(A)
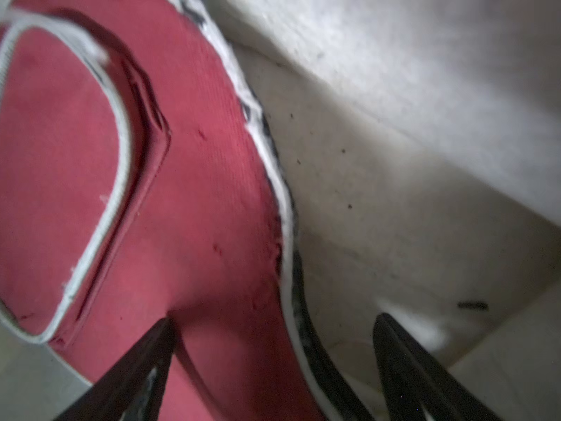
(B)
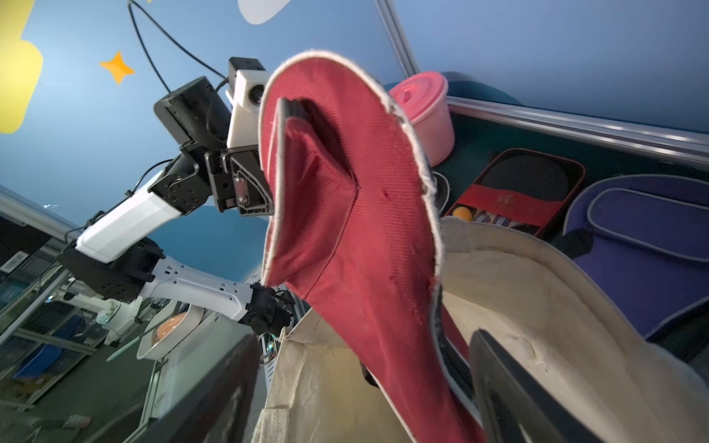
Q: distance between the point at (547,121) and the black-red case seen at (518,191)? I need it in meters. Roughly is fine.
0.16 m

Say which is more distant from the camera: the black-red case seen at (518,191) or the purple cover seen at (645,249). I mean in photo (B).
the black-red case

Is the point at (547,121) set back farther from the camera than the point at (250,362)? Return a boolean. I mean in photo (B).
true

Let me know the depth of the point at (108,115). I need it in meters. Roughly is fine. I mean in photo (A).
0.08 m

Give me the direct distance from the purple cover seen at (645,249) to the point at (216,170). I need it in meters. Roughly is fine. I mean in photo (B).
0.61 m

